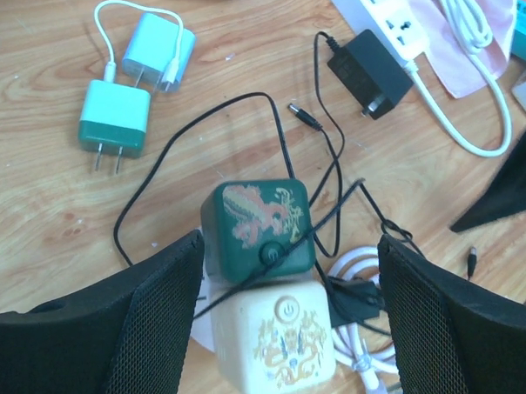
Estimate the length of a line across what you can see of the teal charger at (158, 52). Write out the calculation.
Physical size: about 4.8 cm
Opposite edges: (147, 82), (171, 22)
Size in pixels = sqrt((171 - 147)^2 + (82 - 22)^2) = 65 px
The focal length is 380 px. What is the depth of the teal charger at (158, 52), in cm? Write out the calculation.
Distance from the camera = focal length * physical size / size in pixels = 380 * 4.8 / 65 = 28.1 cm
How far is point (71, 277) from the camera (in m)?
0.245
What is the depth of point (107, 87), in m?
0.253
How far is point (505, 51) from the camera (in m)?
0.438
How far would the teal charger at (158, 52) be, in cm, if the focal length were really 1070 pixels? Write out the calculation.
Distance from the camera = focal length * physical size / size in pixels = 1070 * 4.8 / 65 = 79.0 cm
